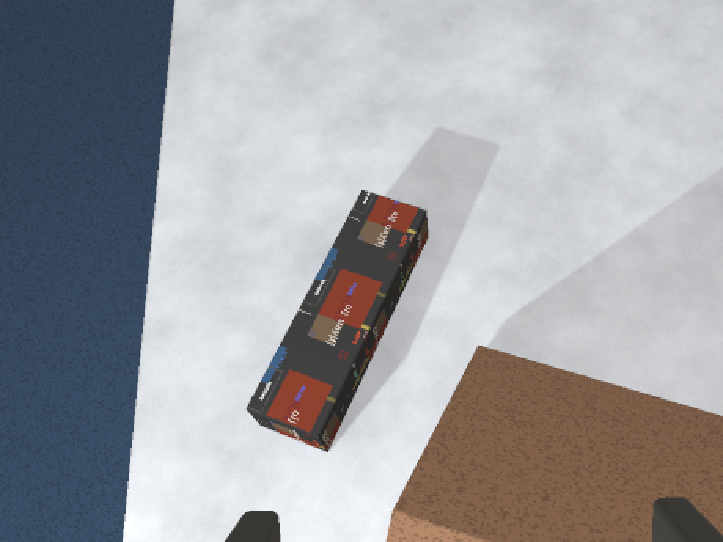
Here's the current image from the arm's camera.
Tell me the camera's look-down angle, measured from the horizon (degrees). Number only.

61

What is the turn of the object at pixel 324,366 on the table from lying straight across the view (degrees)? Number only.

66

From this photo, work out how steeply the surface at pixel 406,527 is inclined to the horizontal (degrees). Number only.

46

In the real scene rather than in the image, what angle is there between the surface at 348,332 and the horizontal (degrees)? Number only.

0

